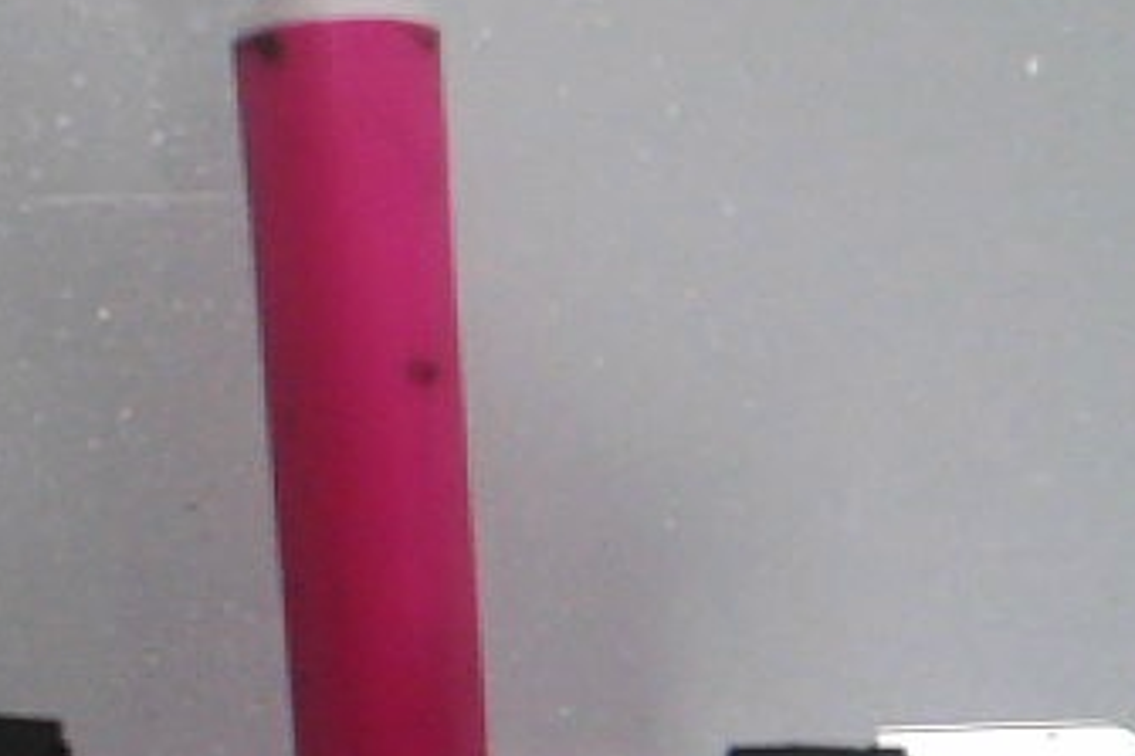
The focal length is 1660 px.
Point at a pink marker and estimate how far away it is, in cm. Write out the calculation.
Location: (340, 66)
Endpoints: (289, 665), (478, 651)
Size in the image = sqrt((478 - 289)^2 + (665 - 651)^2) = 190 px
Physical size: about 1.5 cm
Depth = focal length * physical size / size in the image = 1660 * 1.5 / 190 = 13.1 cm
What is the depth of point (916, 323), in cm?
14.1
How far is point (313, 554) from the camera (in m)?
0.126
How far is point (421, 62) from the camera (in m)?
0.123
